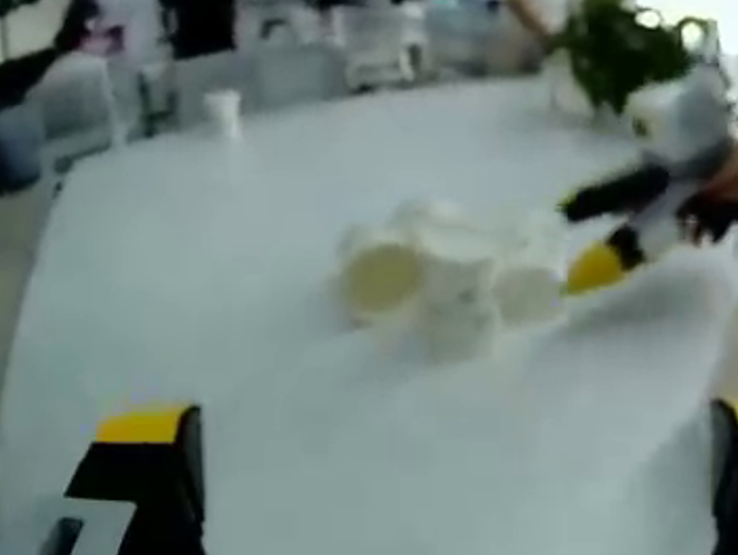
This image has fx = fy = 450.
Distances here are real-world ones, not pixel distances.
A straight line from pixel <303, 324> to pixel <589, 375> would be 228 mm long.
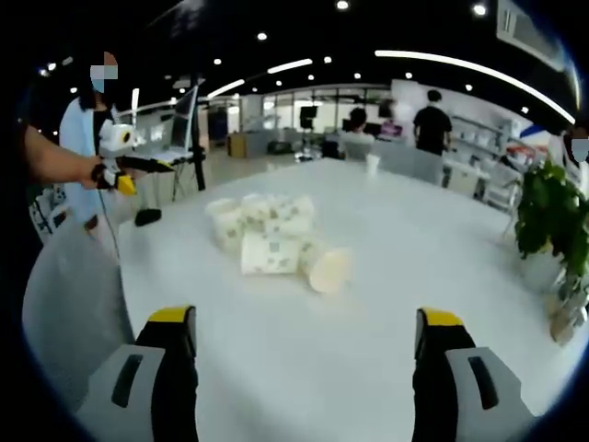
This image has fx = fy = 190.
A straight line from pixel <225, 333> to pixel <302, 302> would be 115 mm long.
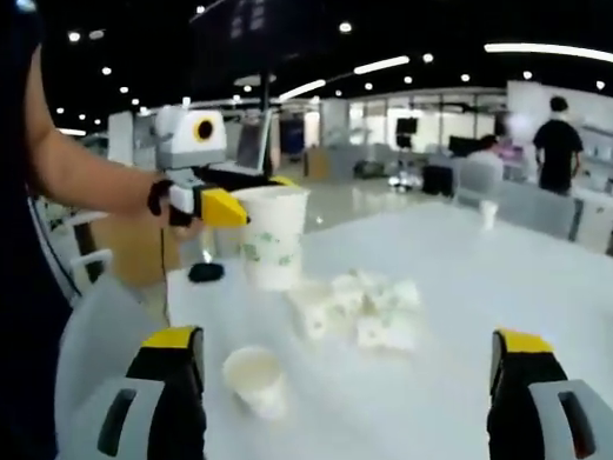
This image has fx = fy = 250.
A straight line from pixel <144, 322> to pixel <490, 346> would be 634 mm long.
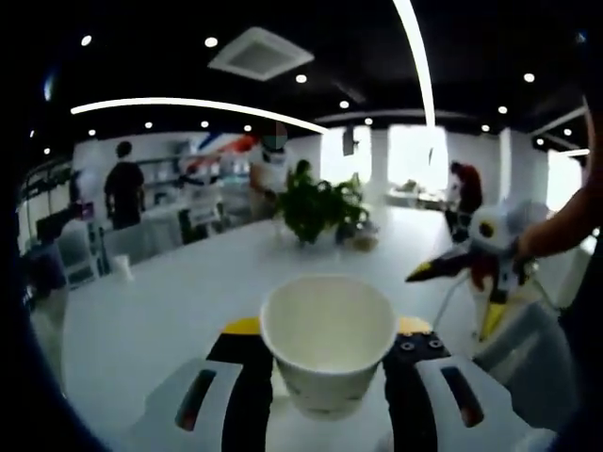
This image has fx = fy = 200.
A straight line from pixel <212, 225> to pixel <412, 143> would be 4822 mm long.
